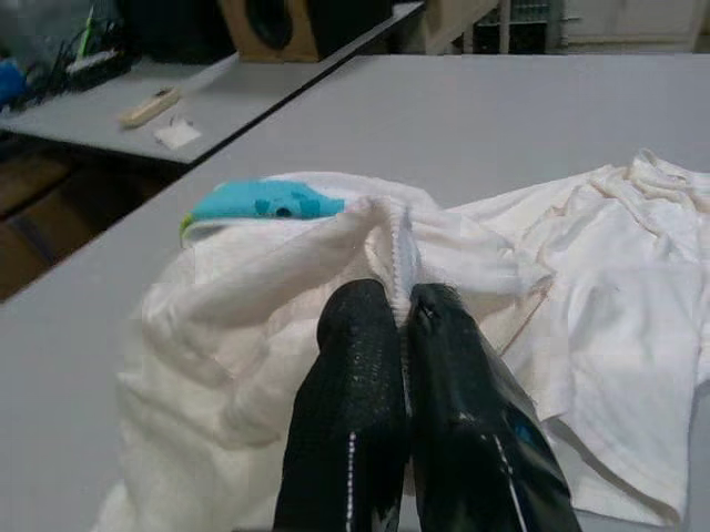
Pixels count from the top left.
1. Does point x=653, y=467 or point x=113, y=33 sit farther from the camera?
point x=113, y=33
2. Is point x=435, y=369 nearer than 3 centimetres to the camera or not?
no
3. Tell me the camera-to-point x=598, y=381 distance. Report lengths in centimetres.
24.9 centimetres
